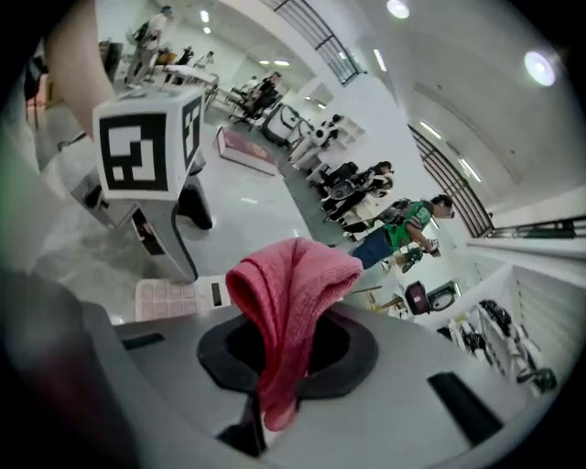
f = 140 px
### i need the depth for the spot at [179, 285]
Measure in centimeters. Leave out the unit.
13.6

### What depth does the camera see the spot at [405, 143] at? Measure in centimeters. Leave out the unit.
226.2

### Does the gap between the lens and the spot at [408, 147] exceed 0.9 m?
Yes.

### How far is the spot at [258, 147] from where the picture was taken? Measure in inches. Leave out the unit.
18.9

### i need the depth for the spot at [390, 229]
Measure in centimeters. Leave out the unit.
120.4

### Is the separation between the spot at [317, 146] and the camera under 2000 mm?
No.

